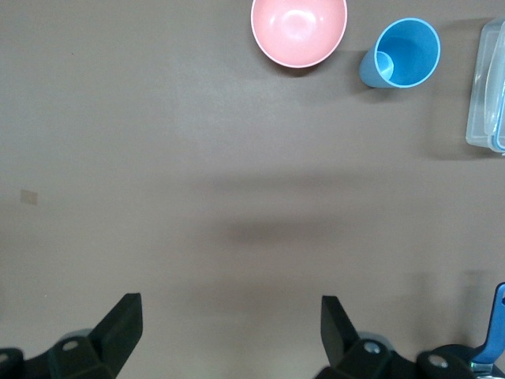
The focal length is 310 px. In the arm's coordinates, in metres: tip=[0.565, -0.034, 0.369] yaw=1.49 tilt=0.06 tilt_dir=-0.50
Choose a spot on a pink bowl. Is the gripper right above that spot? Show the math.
Pink bowl: pixel (297, 31)
Where the gripper would land: (251, 188)
Offset right in the picture ≈ 0.072 m
Offset up in the picture ≈ 0.247 m
Picture right, in the arm's axes = (cos(yaw), sin(yaw)) = (cos(1.49), sin(1.49)) = (0.081, 0.997)
Picture up, in the arm's axes = (-sin(yaw), cos(yaw)) = (-0.997, 0.081)
Move = offset right × picture right + offset up × picture up = 0.072 × (0.081, 0.997) + 0.247 × (-0.997, 0.081) = (-0.240, 0.092) m
Goal = tip + move = (0.565, -0.034) + (-0.240, 0.092) = (0.325, 0.058) m
Length of the move = √((-0.240)² + 0.092²) = 0.257 m
Lined up (within 0.02 m)? 0.257 ≥ 0.02, so no
